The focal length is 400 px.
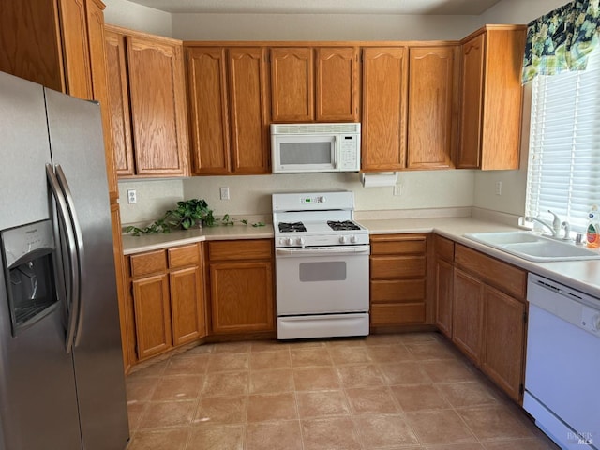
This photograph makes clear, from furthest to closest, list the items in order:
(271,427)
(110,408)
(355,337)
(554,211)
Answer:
1. (355,337)
2. (554,211)
3. (271,427)
4. (110,408)

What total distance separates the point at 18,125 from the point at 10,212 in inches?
10.4

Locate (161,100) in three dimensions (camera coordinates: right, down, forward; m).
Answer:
(-1.04, -0.93, 3.00)

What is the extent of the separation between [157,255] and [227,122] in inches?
47.1

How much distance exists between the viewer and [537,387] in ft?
6.60

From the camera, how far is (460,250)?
109 inches

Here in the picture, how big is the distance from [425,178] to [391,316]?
1341mm

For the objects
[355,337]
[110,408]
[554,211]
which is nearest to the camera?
[110,408]

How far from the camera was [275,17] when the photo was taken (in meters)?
3.43

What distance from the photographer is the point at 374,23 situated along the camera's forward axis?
352cm

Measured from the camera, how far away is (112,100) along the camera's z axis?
277 cm

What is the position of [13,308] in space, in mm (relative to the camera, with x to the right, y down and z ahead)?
(-809, 237, 1132)

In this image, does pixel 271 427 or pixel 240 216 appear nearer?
pixel 271 427

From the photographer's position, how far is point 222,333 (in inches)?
126

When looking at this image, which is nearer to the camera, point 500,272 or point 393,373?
point 500,272

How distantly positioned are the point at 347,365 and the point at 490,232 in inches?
54.7

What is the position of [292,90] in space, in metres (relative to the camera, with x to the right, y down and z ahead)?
(-0.06, -1.09, 3.24)

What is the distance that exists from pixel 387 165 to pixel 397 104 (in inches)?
20.0

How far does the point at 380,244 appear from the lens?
321cm

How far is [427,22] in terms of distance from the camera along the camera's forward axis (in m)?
3.54

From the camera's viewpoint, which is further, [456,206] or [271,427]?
[456,206]

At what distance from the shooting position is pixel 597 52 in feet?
7.59

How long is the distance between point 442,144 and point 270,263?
5.79ft
